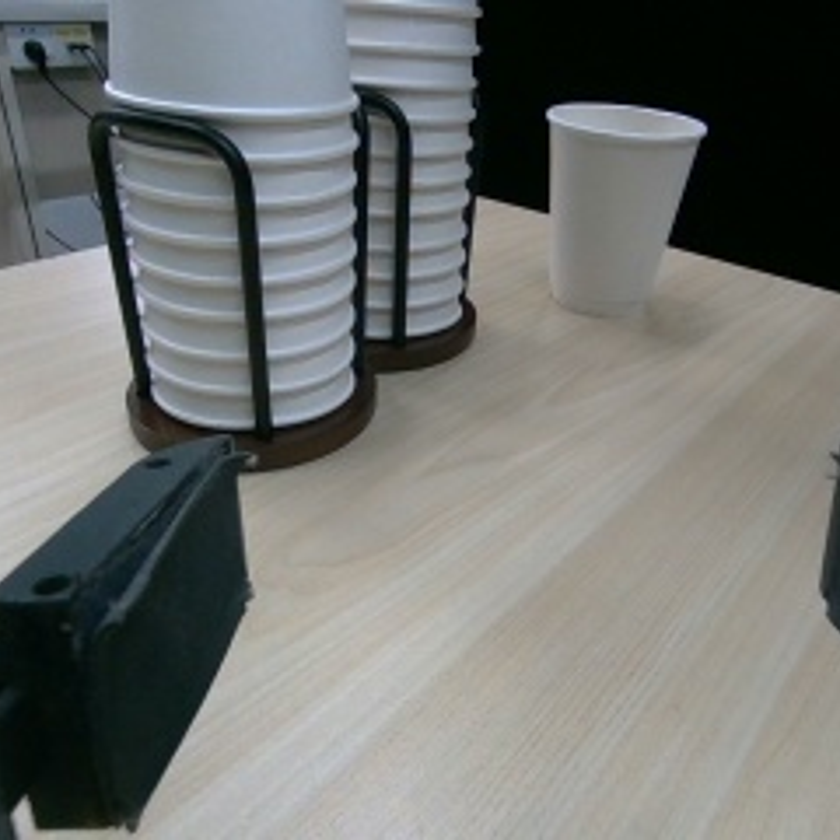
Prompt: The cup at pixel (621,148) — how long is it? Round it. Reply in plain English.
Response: The estimate for the length of the cup at pixel (621,148) is 13 centimetres.

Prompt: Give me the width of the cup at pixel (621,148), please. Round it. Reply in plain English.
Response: From the image, the width of the cup at pixel (621,148) is estimated at 7 centimetres.

